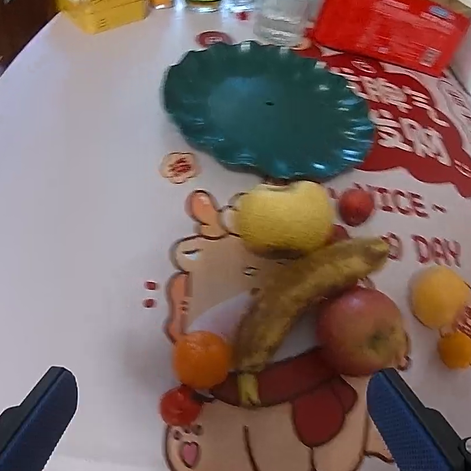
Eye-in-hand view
Q1. Check whether the width of the mandarin is under 2.7 centimetres.
A1. No

Q2. What would a ruler say the yellow pear is, lengthwise?
A2. 8.0 centimetres

Q3. Am I right that the yellow pear is wider than 10 centimetres?
A3. No

Q4. how far between the yellow pear at pixel (x=285, y=217) and the spotted banana at pixel (x=305, y=297)
A4. 5.6 centimetres

Q5. Hey, which is nearer the camera, the dark green scalloped plate or the mandarin?
A5. The mandarin

Q6. What depth does the camera see the yellow pear at?
A6. 23.6 centimetres

